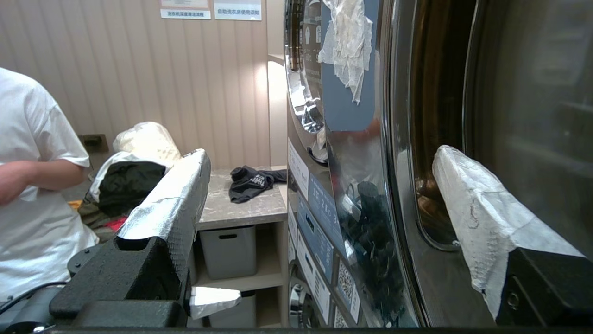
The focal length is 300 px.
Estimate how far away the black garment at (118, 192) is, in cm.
104.5
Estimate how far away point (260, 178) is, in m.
1.35
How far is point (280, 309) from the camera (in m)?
1.58
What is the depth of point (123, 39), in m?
1.25
